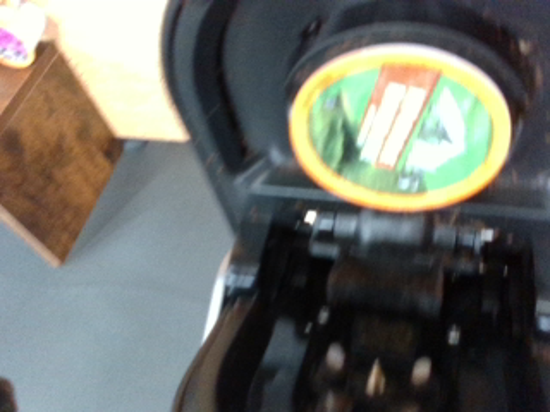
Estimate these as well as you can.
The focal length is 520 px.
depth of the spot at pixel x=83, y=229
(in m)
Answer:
That's 0.573 meters.
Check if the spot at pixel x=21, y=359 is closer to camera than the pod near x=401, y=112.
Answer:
Nope
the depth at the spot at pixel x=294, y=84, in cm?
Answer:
Roughly 12.6 centimeters.
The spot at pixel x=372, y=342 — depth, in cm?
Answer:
Depth: 14.9 centimeters.
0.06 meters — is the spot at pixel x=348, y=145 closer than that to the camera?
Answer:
Nope
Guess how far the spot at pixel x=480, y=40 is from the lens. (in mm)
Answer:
Depth: 107 millimeters.
